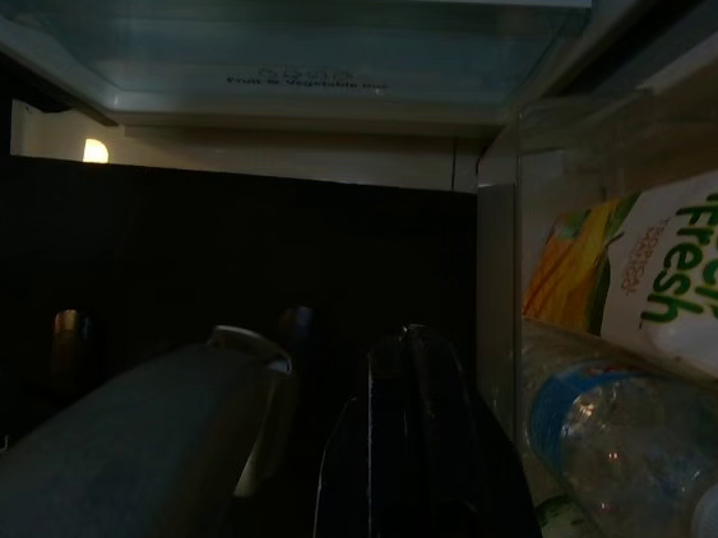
How far back is the surface at column 570, row 32 relative to the white-and-green pack near column 690, row 281, as seen by the camera in cm? Return JSON. -> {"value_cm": 22.2}
